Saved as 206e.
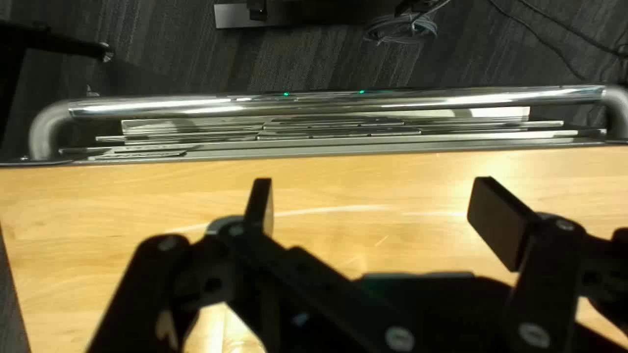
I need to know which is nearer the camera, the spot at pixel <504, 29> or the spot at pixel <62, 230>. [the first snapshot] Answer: spot at pixel <62, 230>
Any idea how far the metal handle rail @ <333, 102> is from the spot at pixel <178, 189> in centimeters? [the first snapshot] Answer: 17.9
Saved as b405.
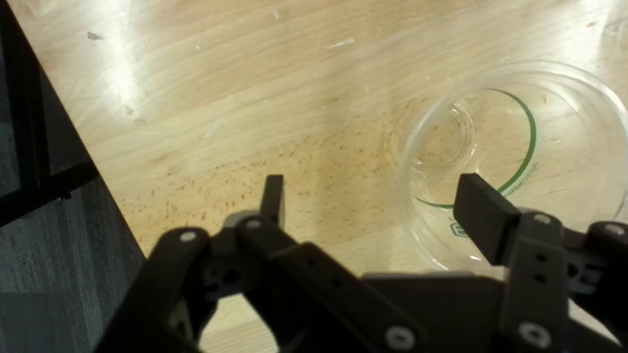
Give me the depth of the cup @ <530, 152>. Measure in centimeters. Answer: 25.0
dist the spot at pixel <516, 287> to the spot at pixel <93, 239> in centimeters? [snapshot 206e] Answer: 40.0
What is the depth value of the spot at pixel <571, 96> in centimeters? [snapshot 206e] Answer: 35.5
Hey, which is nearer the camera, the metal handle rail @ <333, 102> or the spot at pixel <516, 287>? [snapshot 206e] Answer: spot at pixel <516, 287>
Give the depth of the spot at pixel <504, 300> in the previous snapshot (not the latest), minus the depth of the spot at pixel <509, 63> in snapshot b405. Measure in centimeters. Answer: -15.3
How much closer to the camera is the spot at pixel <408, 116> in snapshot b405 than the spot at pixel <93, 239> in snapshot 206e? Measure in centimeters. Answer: 12.6
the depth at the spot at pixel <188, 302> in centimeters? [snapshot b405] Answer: 8.5
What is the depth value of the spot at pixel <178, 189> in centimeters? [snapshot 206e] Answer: 36.1
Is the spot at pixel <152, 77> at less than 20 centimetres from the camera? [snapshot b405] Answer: No.
